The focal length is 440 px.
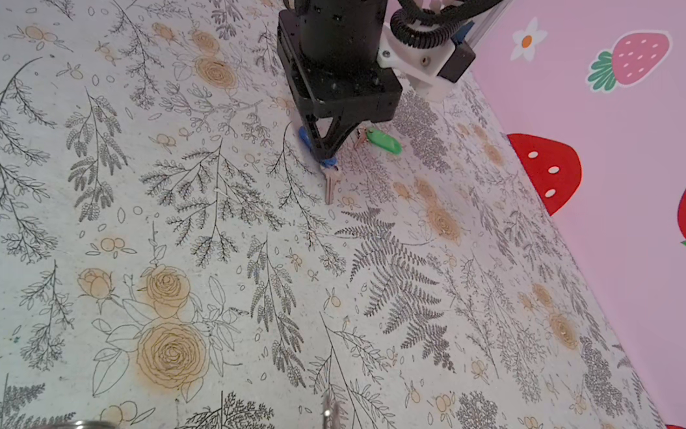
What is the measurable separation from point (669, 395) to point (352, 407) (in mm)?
450

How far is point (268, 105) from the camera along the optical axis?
0.430 meters

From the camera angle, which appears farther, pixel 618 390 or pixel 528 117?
pixel 528 117

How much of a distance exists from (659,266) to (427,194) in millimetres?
311

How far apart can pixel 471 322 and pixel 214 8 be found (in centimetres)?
39.5

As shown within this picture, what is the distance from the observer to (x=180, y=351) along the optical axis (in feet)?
0.803

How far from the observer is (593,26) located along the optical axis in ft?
2.191

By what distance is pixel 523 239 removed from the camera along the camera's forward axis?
54.7 centimetres

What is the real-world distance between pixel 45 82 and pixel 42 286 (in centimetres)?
15.4

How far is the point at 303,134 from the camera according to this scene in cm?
42.3

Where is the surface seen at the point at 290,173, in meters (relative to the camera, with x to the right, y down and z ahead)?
(-0.047, -0.032, 0.390)

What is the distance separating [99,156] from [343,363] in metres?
0.212

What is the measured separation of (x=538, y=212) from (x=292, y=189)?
393mm

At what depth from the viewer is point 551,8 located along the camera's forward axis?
0.728m

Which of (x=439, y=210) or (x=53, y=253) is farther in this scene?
(x=439, y=210)

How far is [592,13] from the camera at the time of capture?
671 mm

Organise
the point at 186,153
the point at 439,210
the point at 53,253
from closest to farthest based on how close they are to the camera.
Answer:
the point at 53,253 < the point at 186,153 < the point at 439,210

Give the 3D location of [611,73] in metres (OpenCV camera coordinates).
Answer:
(0.367, -0.177, 0.635)

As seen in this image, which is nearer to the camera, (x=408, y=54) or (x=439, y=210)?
(x=408, y=54)

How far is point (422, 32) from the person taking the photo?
31.3 centimetres

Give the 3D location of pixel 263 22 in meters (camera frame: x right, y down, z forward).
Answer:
(-0.091, -0.199, 0.513)

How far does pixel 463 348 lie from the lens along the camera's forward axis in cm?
37.4

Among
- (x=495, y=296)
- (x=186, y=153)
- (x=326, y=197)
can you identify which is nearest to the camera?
(x=186, y=153)
